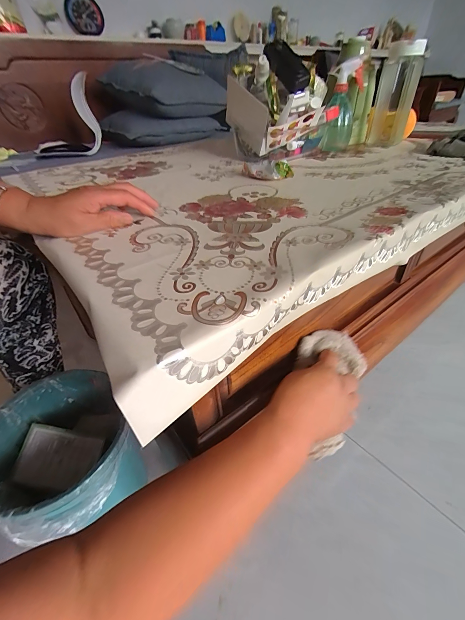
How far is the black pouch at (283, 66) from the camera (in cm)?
54.3
